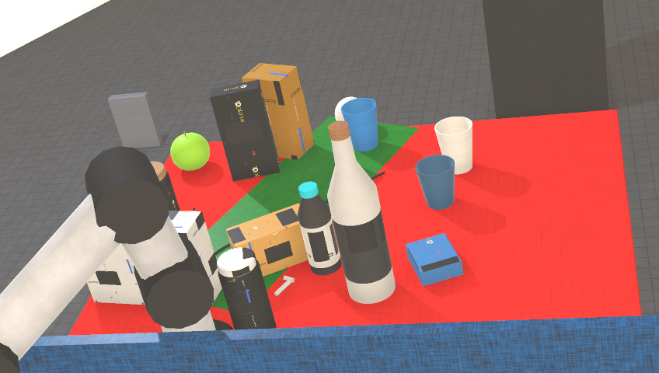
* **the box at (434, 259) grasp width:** 0.07 meters
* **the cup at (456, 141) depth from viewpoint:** 1.87 meters
